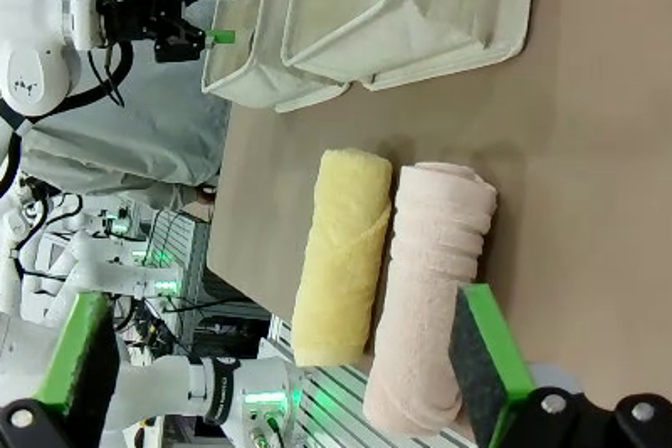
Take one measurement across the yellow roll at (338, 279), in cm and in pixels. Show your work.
Physical span: about 21.7 cm
Edge pixels: (324, 365), (361, 152)
Apparent span = sqrt((361 - 324)^2 + (365 - 152)^2) = 216 px
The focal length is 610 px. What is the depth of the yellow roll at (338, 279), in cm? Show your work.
Distance = focal length * physical span / apparent span = 610 * 21.7 / 216 = 61.3 cm
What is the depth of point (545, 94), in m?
0.446
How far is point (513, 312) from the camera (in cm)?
43.3
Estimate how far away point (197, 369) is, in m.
1.051
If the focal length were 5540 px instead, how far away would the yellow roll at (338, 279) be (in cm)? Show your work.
Distance = focal length * physical span / apparent span = 5540 * 21.7 / 216 = 556.6 cm
